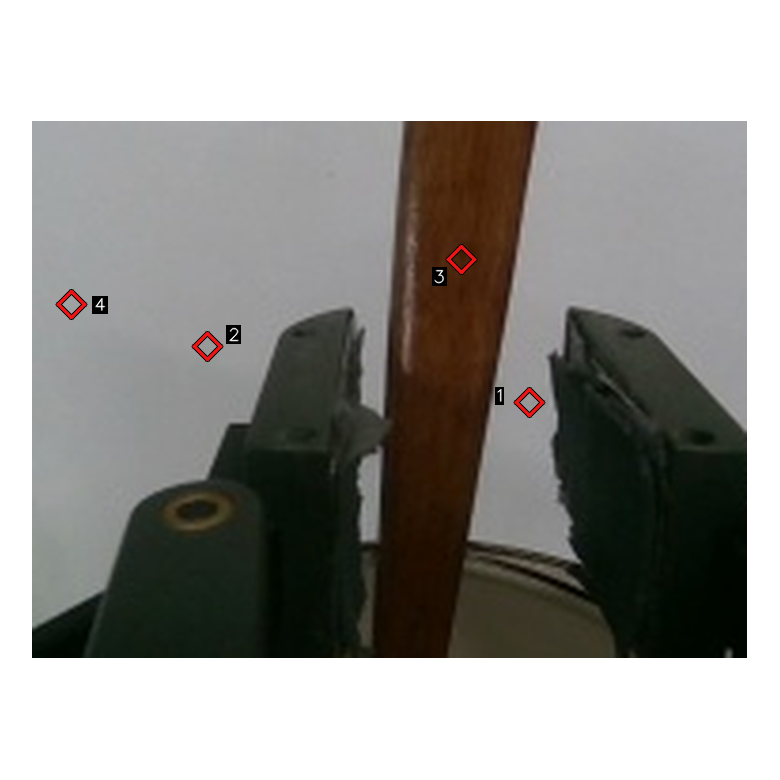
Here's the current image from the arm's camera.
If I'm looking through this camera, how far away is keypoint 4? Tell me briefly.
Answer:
I'd estimate 7.5 inches.
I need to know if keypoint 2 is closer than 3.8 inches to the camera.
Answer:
no
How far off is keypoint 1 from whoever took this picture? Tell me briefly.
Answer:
It's 7.4 inches away.
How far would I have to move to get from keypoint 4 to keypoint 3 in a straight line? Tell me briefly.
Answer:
It's about 5.5 inches.
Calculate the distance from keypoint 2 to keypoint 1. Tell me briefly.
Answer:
The distance is about 2.9 inches.
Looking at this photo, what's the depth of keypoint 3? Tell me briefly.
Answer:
3.0 inches from the camera.
